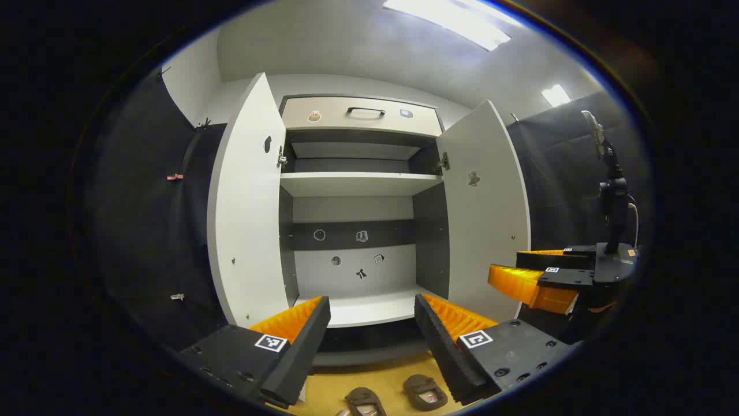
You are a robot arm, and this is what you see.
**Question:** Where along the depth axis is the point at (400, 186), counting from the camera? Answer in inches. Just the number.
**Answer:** 24.3

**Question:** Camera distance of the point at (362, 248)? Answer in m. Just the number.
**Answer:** 0.712

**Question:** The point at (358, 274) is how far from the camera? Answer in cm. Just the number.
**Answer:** 69.3

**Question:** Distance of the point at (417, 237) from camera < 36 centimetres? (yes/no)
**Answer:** no

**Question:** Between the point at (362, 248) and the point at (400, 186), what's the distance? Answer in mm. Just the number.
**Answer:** 308

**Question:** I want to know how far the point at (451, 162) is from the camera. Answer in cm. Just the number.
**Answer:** 49.0

